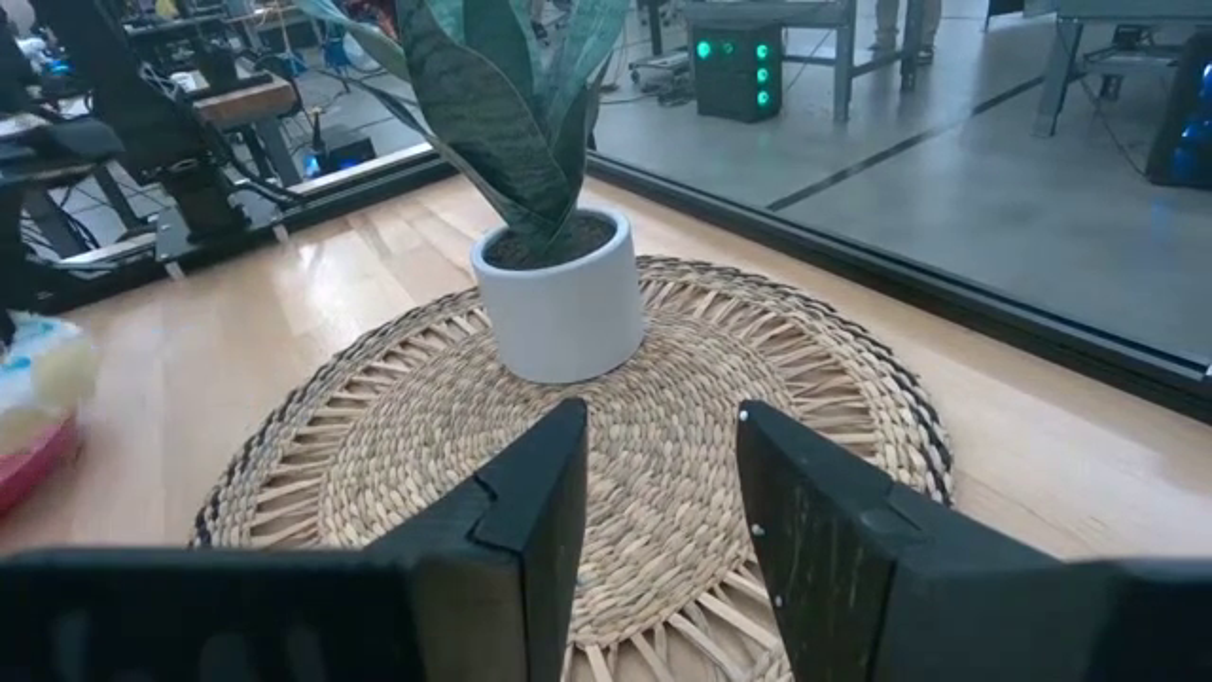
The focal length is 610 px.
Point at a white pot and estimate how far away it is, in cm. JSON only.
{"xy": [565, 309], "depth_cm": 34.0}
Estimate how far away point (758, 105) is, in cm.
284.9
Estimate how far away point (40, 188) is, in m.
0.331
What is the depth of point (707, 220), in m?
0.530
